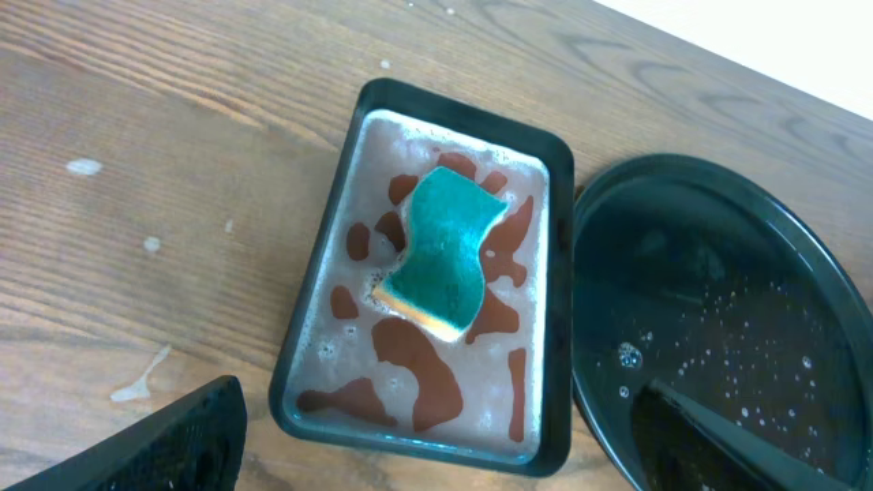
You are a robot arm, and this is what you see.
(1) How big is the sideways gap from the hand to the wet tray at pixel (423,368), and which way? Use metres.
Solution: 0.010 meters to the left
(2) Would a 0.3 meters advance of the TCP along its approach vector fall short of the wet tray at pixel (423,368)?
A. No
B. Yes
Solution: A. No
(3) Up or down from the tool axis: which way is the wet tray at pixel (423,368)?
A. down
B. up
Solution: A. down
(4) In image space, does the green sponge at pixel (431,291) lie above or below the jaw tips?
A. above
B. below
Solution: A. above
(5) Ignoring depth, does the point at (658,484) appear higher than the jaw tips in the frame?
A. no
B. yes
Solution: A. no
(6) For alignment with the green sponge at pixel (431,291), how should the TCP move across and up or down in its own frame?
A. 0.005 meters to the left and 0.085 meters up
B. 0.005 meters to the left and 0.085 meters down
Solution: B. 0.005 meters to the left and 0.085 meters down
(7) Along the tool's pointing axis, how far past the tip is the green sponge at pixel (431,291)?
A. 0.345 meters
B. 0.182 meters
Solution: B. 0.182 meters
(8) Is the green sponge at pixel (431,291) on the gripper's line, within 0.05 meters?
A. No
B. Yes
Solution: A. No
